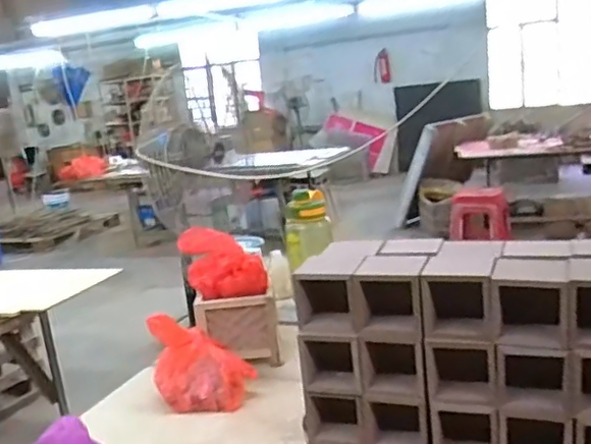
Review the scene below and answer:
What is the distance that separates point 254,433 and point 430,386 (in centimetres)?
39.3

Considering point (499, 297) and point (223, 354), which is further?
point (223, 354)

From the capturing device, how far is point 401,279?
549 mm

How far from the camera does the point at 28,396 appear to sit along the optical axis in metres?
2.330

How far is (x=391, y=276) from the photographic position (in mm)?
553

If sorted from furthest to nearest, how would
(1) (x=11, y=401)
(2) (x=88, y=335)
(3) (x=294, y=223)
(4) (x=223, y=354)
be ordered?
1. (2) (x=88, y=335)
2. (1) (x=11, y=401)
3. (3) (x=294, y=223)
4. (4) (x=223, y=354)

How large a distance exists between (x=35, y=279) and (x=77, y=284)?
0.177 metres

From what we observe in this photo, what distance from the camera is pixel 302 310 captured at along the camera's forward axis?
1.951 feet

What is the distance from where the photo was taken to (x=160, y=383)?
3.210ft

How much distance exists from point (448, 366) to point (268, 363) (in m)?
0.563

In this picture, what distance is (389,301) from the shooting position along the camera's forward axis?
56.6cm

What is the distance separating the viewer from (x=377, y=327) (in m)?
0.577

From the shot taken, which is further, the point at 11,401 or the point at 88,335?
the point at 88,335

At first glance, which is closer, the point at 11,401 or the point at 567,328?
the point at 567,328

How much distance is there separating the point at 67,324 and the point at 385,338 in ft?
7.962

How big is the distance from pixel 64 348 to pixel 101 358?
0.551 ft

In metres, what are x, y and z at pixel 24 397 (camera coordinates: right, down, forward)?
(-1.035, 0.672, 2.310)

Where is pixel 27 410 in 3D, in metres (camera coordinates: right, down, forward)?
(-1.009, 0.711, 2.270)

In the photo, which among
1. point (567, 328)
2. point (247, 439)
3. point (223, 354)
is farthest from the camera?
point (223, 354)

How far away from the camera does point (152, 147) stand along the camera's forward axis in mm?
1698

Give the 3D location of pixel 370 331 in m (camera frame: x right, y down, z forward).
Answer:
(0.072, 0.105, 0.581)

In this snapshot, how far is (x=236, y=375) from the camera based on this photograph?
95.6 centimetres

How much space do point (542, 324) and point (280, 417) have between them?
49.8 cm
